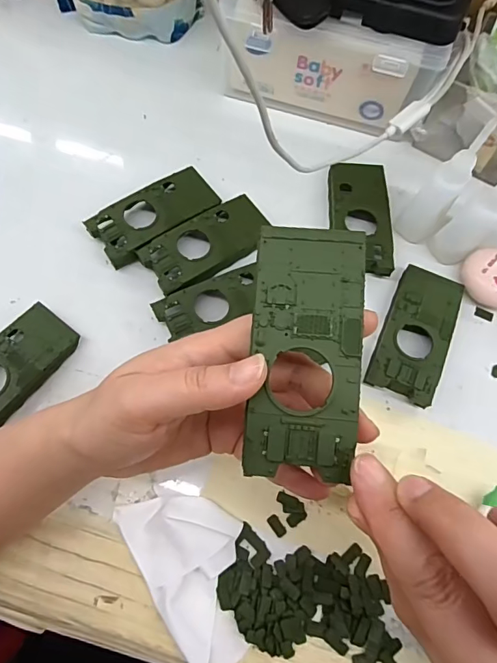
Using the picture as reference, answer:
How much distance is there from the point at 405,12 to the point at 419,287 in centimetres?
19.5

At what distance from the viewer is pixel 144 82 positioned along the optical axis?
1.416ft

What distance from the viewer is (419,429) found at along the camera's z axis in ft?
1.089

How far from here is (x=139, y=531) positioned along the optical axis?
289 millimetres

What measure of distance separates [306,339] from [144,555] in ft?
0.628

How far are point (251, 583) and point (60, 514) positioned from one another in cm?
13.2

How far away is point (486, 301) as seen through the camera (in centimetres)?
35.7

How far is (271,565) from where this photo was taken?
0.294m

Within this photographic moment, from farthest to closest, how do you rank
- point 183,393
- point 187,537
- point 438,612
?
point 187,537 > point 183,393 > point 438,612

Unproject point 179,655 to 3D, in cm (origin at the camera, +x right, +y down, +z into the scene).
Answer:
(-4.3, 19.7, 27.1)

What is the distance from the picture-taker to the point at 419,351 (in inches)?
13.09

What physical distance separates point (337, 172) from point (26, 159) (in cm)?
27.1

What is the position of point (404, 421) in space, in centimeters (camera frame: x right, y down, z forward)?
(11.1, 6.5, 33.2)

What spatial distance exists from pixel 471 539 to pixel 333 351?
0.080 meters

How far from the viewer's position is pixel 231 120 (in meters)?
0.418

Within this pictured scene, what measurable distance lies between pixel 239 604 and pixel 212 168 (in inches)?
13.30

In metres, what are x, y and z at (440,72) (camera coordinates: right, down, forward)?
(0.143, -0.195, 0.350)

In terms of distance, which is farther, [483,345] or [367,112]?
[367,112]

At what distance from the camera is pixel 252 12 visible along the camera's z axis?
35.2 centimetres

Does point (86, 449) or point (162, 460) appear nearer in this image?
point (86, 449)

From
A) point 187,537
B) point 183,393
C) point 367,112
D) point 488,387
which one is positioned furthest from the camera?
point 367,112

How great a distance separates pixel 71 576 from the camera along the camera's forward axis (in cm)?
27.9

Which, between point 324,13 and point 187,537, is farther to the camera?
point 324,13
